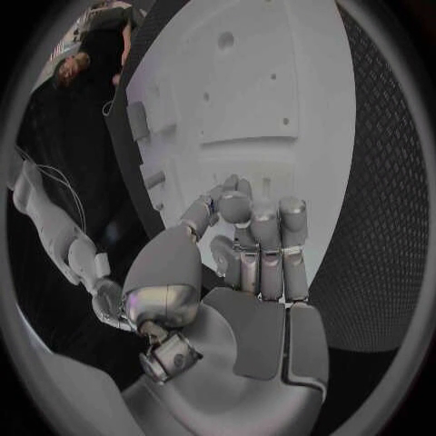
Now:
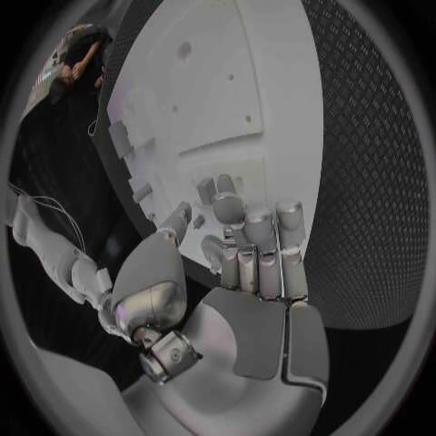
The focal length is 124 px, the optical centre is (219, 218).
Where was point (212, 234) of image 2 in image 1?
[222, 234]
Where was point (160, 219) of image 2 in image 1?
[168, 211]
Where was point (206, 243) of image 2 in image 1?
[215, 244]
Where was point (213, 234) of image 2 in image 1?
[223, 234]
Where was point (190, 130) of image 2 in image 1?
[219, 121]
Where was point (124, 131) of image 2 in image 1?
[143, 113]
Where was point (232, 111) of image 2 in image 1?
[268, 110]
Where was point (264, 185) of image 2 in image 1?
[291, 192]
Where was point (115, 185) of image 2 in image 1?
[124, 170]
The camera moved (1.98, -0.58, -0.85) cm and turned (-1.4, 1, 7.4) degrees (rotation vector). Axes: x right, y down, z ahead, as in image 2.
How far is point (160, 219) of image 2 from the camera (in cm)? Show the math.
In image 1: (168, 211)
Lens distortion: too large to triangulate
Estimated depth: about 26.7 cm
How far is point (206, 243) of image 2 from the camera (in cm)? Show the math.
In image 1: (215, 244)
Lens distortion: too large to triangulate
Estimated depth: about 21.5 cm
